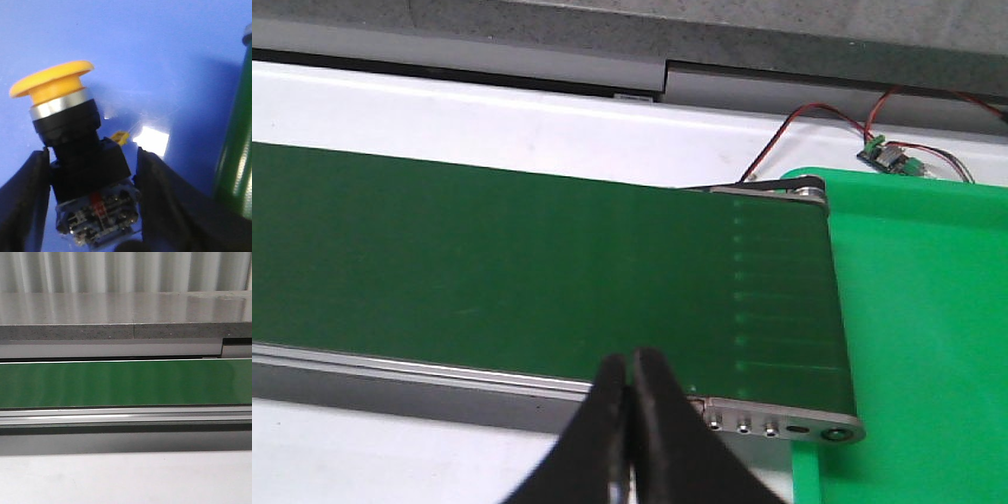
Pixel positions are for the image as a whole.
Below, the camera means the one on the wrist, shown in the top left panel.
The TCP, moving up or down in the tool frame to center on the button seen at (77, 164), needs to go 0.6 inches up.
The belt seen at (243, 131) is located 2.6 inches from the end effector's fingertips.
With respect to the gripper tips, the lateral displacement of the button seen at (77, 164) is 0.2 inches left.
